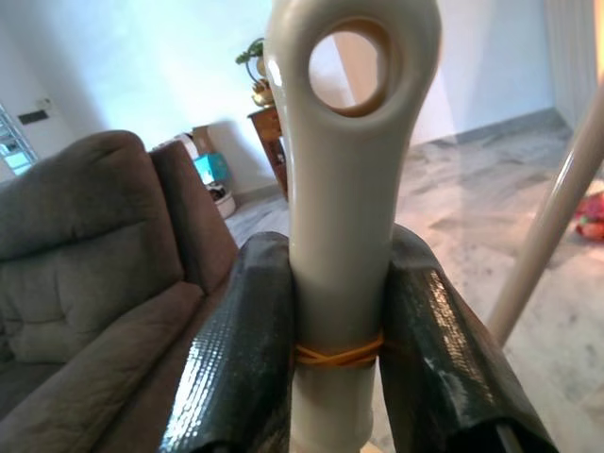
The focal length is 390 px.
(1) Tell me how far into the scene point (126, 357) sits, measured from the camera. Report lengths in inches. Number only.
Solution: 31.5
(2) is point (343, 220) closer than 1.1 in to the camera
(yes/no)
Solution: No
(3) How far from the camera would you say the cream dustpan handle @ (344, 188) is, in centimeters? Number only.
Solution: 6.5
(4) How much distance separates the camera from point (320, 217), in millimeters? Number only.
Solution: 68
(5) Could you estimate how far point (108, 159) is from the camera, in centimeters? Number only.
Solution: 86.1
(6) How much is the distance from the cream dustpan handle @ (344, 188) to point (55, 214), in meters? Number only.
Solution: 1.024
